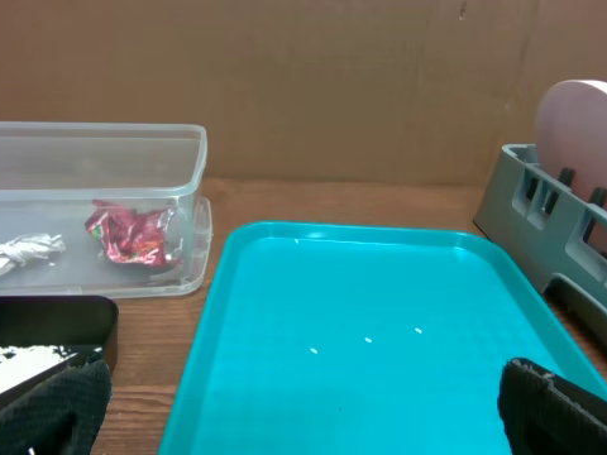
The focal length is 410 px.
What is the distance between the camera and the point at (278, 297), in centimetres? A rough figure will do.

Looks like 37 centimetres.

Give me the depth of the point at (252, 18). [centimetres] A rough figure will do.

Around 51 centimetres.

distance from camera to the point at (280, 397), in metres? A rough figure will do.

It's 0.28 metres away.

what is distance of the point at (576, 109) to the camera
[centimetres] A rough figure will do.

Close to 39 centimetres.

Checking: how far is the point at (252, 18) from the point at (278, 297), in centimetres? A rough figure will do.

The distance is about 35 centimetres.

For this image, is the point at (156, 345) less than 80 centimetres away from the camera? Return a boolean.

true

